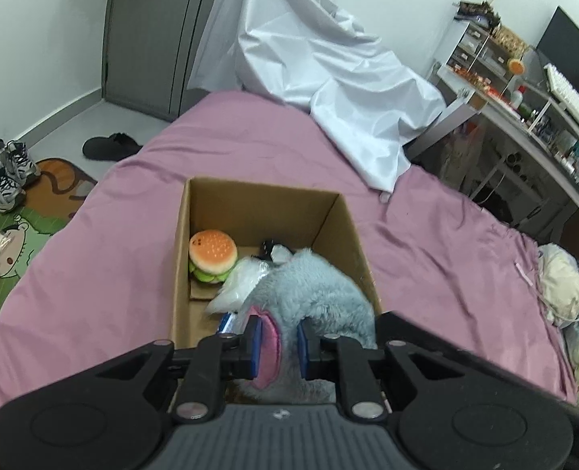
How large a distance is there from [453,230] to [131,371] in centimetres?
54.6

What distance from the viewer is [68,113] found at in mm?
1031

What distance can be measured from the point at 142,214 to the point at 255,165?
0.188 m

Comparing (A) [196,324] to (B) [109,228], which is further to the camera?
(B) [109,228]

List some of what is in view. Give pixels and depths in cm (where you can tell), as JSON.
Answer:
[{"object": "cluttered desk", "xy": [525, 115]}, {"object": "burger toy", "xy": [213, 256], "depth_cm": 27.5}, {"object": "open cardboard box", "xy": [256, 210], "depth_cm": 29.8}, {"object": "bundled quilt", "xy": [569, 292]}, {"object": "grey-blue plush toy", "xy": [316, 292], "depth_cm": 14.1}, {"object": "white sheet", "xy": [332, 83], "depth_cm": 63.7}]

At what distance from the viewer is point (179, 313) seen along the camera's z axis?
7.45 inches

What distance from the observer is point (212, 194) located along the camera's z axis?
0.899ft

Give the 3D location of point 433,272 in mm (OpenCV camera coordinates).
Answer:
(214, 54, 407)

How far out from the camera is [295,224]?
0.320m

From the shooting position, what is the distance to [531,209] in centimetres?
86.9

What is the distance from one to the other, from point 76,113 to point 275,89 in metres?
1.144

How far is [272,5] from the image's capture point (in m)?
0.556

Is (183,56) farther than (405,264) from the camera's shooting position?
Yes

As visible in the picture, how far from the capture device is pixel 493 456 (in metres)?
0.035

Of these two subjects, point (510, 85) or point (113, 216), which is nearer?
point (113, 216)

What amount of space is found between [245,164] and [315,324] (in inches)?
13.53

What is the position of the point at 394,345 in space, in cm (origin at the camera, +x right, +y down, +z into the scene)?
(3.5, 3.6, 9.1)

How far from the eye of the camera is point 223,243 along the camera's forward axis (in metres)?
0.290
